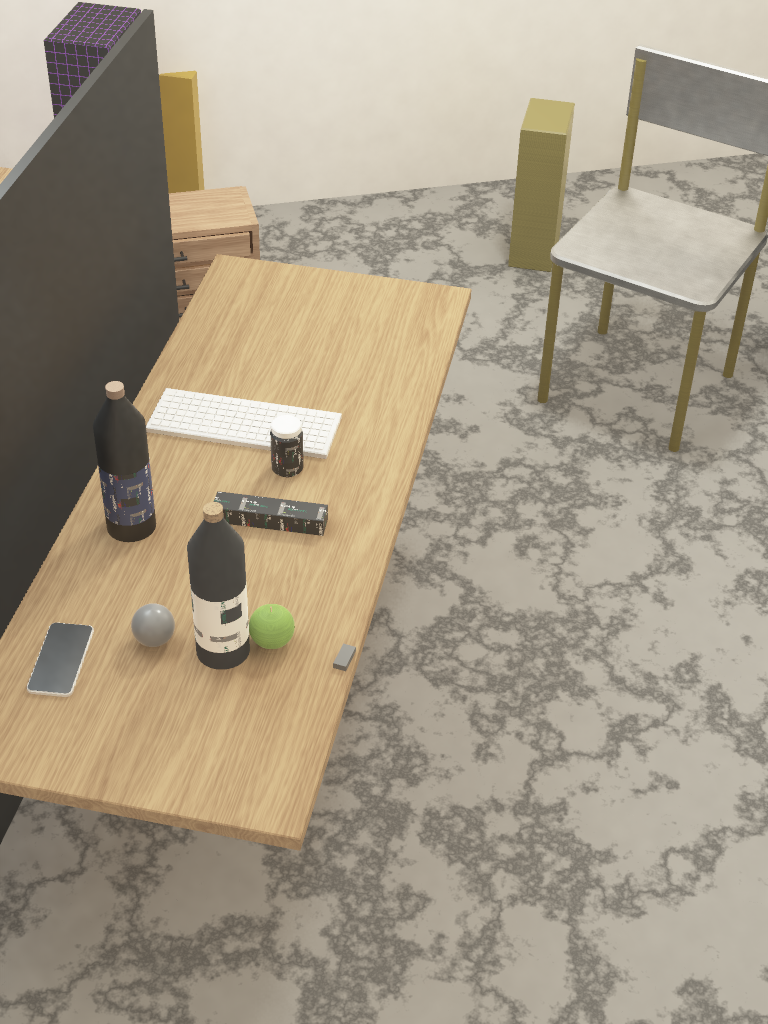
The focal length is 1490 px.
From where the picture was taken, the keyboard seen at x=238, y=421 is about 9.5 feet away.
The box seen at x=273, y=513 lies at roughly 8.7 feet from the camera.
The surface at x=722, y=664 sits 10.8 feet from the camera.
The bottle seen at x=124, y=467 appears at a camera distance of 8.3 feet.
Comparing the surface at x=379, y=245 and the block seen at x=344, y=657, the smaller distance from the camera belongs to the block seen at x=344, y=657.
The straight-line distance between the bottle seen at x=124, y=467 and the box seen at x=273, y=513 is 0.9 feet.
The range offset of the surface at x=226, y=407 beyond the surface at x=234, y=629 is 1.8 feet.
